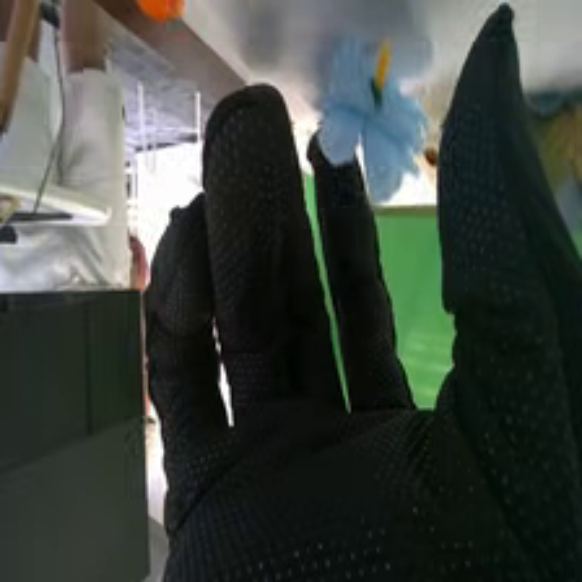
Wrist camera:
Which has more distance from the camera: the blue flower or the point at (84,445)? the point at (84,445)
